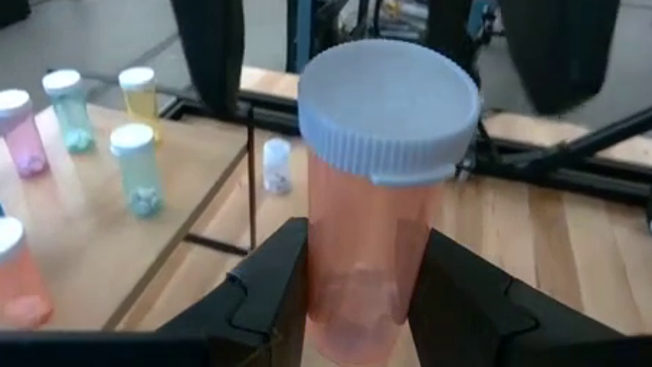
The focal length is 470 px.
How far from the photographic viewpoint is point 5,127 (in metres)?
0.326

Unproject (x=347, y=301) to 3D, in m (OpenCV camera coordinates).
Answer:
(0.004, 0.022, 0.089)

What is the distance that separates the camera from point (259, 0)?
11.561 ft

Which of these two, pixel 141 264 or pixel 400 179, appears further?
pixel 141 264

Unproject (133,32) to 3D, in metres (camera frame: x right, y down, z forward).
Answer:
(-1.252, -0.980, 2.948)

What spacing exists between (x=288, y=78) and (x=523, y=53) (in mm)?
780

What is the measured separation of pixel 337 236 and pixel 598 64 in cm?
4.6

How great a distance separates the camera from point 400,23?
2.617 meters

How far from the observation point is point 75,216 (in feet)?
1.050

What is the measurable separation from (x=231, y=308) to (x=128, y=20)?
137.44 inches

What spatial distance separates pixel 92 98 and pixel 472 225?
7.428ft

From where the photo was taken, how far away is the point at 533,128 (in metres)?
0.725

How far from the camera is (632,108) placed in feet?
8.180

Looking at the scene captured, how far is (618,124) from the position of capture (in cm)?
54.4

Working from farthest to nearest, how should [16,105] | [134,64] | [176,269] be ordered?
[134,64]
[176,269]
[16,105]

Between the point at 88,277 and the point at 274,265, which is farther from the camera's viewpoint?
the point at 88,277

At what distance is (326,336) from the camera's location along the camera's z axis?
0.330ft

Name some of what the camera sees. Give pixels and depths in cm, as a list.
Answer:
- white-capped orange vial [377,206]: 7.2 cm
